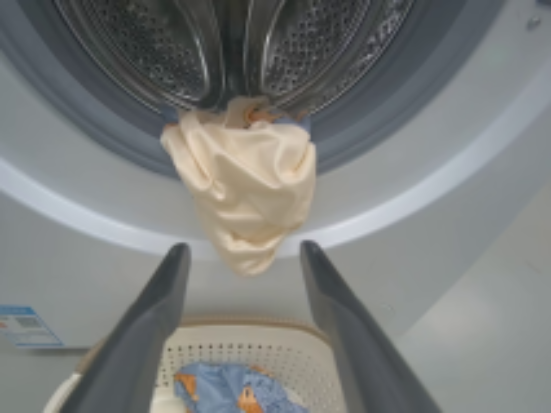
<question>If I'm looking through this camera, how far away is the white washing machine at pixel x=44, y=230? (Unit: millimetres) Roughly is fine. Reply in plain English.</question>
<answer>The camera is separated from the white washing machine at pixel x=44, y=230 by 194 mm.</answer>
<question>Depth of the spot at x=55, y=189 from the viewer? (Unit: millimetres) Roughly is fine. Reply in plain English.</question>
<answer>Looking through the camera, the spot at x=55, y=189 is about 189 mm away.</answer>
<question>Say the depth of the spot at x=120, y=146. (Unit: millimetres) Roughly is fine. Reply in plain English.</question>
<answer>The range from the camera to the spot at x=120, y=146 is 179 mm.</answer>
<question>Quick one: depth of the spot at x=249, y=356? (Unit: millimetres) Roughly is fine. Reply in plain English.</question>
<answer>From where the picture was taken, the spot at x=249, y=356 is about 322 mm away.</answer>
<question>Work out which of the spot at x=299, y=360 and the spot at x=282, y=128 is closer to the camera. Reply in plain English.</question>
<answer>Looking at the spot at x=299, y=360 and the spot at x=282, y=128, what sits nearer the lens is the spot at x=282, y=128.</answer>
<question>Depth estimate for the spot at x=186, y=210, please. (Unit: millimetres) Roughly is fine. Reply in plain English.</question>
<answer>From the lens, the spot at x=186, y=210 is about 227 mm away.</answer>
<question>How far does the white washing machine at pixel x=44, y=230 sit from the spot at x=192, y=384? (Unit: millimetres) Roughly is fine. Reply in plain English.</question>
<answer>From the spot at x=192, y=384 to the white washing machine at pixel x=44, y=230 it is 225 mm.</answer>
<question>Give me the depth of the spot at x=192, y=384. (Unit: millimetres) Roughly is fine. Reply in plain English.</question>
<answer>The distance between the lens and the spot at x=192, y=384 is 302 mm.</answer>
